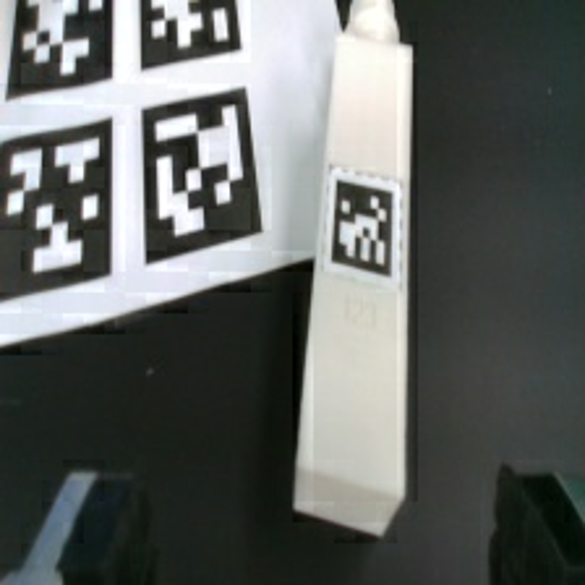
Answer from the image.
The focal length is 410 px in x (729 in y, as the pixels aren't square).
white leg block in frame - Yes
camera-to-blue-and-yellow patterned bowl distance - Not in this picture
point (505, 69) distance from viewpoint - 20.4 cm
